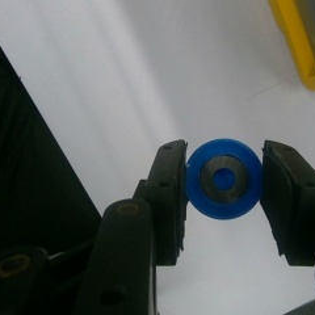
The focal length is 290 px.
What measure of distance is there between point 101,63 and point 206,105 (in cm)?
12.1

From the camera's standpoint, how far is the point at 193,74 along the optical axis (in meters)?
0.31

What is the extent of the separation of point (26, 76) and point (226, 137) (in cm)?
22.3

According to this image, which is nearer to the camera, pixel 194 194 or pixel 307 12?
pixel 194 194

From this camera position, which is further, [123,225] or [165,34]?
[165,34]

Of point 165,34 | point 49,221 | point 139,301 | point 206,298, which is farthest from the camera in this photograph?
point 49,221

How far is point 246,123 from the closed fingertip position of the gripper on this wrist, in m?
0.23

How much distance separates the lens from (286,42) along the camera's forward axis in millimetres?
292

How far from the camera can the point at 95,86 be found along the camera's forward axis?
31.9 centimetres

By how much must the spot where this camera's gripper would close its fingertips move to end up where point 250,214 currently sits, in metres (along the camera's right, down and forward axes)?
(0.088, 0.062, 0.230)

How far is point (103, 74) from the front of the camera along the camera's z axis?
0.32 metres

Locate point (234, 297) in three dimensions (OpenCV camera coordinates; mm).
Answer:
(102, 185, 364)

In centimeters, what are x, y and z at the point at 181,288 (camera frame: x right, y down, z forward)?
(3.2, 16.8, 36.4)

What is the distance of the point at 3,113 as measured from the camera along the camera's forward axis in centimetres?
40.7

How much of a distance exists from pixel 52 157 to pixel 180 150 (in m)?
0.34

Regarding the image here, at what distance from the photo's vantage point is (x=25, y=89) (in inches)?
12.84

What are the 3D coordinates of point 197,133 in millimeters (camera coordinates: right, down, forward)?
(46, -28, 322)

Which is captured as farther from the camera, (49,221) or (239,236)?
(49,221)

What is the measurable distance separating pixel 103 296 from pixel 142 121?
0.918 feet

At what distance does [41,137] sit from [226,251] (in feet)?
0.95

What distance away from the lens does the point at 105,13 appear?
11.96 inches

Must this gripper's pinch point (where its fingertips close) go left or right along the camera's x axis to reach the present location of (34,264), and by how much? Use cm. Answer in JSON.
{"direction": "left", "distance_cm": 5.1}

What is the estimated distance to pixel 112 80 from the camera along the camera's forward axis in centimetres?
31.7

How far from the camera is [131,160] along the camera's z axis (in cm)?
33.3

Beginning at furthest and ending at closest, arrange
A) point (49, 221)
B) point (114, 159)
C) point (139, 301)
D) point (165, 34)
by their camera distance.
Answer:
point (49, 221), point (114, 159), point (165, 34), point (139, 301)

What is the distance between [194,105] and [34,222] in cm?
27.7

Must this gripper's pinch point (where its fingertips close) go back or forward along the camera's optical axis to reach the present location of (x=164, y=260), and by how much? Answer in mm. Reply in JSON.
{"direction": "back", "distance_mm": 26}
